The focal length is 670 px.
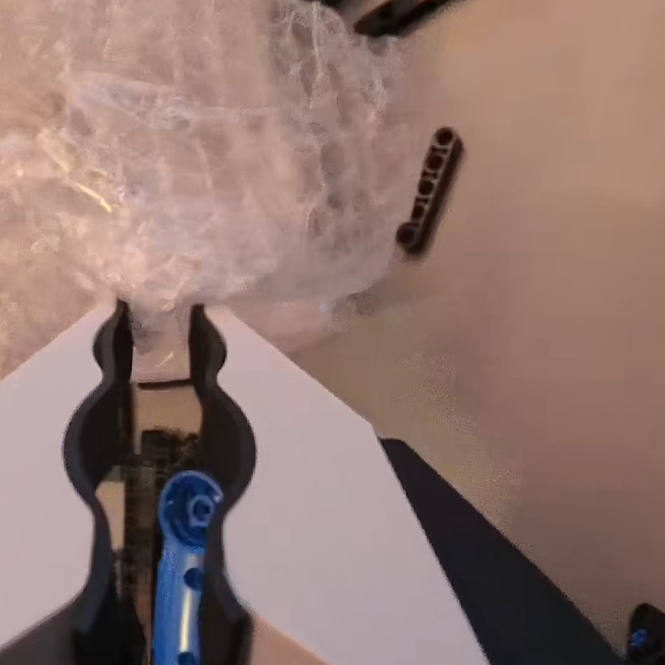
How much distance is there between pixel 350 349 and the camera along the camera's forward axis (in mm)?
243

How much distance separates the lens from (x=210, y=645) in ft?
0.241

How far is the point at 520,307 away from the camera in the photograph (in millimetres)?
225

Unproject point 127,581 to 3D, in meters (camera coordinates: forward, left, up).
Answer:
(0.258, 0.085, -0.104)

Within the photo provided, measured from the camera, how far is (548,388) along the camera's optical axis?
219mm

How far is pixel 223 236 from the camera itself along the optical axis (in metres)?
0.136

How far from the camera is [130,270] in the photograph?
0.129 meters

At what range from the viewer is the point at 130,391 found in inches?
10.92

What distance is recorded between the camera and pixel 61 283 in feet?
0.440

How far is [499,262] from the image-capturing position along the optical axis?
0.750ft
